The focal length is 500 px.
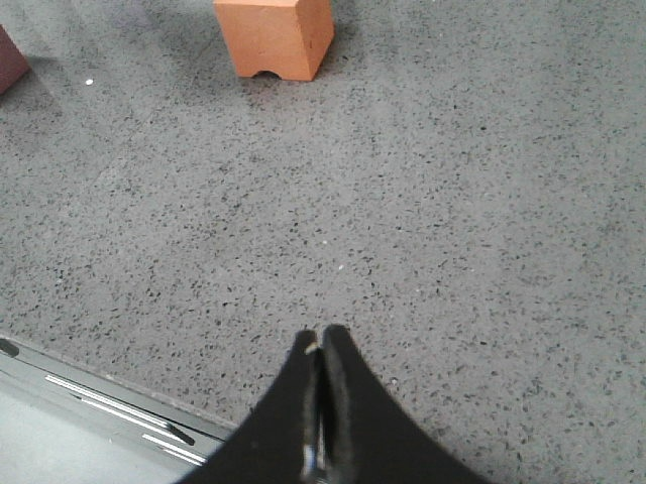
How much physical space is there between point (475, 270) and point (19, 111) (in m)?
0.37

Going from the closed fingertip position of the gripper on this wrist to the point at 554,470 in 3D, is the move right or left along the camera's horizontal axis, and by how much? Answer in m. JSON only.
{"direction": "right", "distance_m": 0.089}

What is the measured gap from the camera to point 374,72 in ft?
1.20

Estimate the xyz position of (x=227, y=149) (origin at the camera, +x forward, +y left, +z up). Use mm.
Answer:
(340, 63, 55)

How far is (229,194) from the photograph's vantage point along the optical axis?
31.5cm

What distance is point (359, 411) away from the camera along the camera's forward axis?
0.08m

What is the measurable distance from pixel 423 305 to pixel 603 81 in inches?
7.97

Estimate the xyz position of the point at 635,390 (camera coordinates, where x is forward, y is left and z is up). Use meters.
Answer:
(0.210, -0.132, -0.067)

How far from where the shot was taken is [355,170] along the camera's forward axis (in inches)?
12.21

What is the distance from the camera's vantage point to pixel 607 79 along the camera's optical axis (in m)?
0.33

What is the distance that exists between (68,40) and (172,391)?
0.37m

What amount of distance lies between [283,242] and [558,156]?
0.17 m

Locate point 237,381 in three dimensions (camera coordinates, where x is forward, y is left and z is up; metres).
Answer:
(0.239, 0.039, -0.073)

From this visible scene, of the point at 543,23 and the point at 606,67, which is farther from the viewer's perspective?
the point at 543,23

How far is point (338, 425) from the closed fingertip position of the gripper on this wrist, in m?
0.04

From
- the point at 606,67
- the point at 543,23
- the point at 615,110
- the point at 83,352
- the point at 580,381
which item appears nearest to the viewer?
the point at 580,381

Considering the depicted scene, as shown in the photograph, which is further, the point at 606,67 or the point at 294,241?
the point at 606,67

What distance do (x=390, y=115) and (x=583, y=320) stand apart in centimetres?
17.5

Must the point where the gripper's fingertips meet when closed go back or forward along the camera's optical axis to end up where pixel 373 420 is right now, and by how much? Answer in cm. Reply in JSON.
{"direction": "back", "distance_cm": 4.1}

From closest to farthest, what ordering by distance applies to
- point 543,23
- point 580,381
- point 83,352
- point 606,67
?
point 580,381
point 83,352
point 606,67
point 543,23

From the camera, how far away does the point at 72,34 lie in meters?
0.47

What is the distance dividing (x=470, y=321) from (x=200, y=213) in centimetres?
17.1

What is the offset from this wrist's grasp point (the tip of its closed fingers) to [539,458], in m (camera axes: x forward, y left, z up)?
(0.084, -0.085, -0.059)

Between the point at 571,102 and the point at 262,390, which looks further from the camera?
the point at 571,102

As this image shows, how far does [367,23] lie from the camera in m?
0.41

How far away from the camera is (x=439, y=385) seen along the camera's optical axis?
223mm

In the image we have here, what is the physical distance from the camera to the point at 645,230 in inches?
10.03
